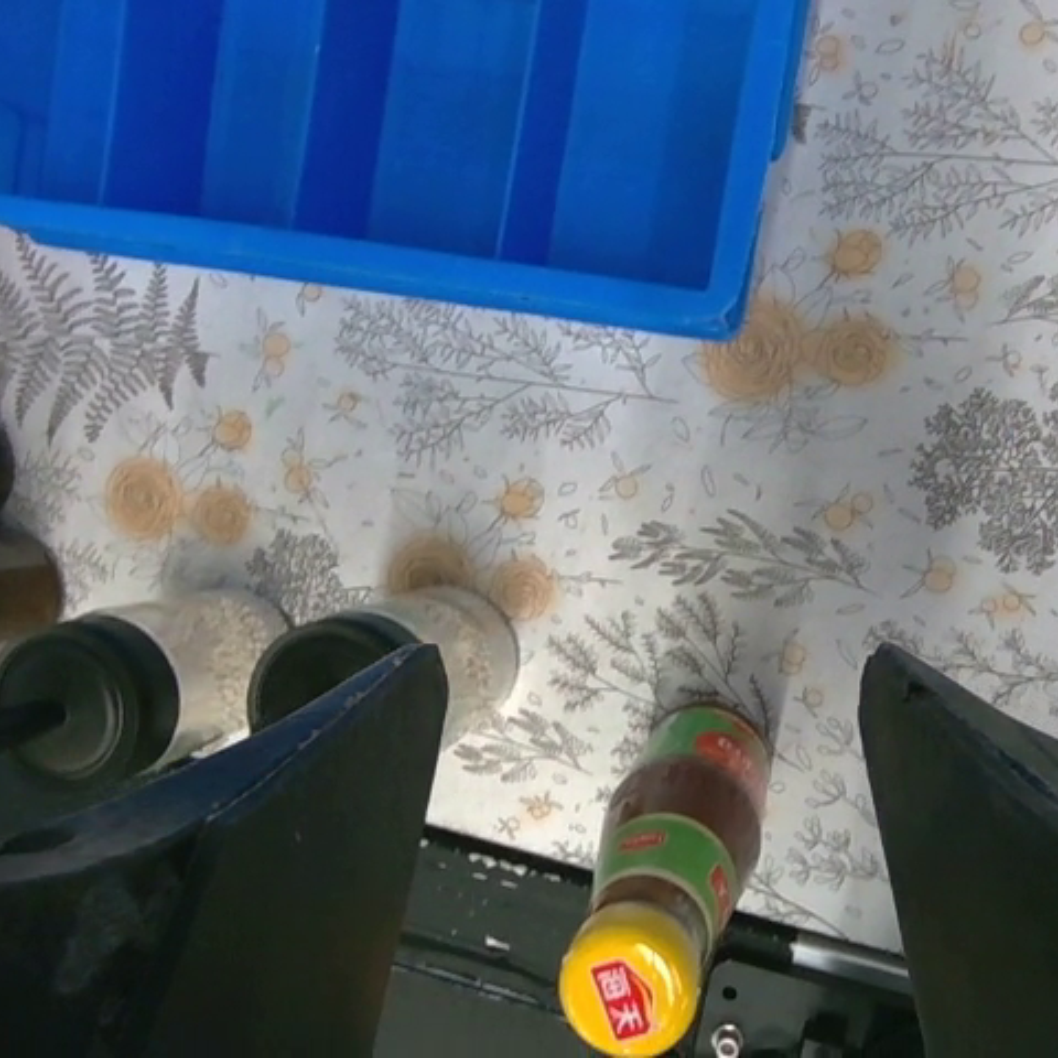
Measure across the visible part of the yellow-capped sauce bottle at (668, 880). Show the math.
Real size ≈ 4.1 cm
Endpoints: (598, 860), (737, 901)
Apparent size = √((737 − 598)² + (901 − 860)²) = 145 px
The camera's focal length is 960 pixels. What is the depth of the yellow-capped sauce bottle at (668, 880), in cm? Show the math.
Depth = focal length × real size / apparent size = 960 × 4.1 / 145 = 27.1 cm
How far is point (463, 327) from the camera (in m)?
0.41
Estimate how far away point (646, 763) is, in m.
0.33
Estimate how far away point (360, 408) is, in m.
0.42
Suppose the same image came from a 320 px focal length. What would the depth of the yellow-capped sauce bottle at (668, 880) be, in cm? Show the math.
Depth = focal length × real size / apparent size = 320 × 4.1 / 145 = 9.0 cm
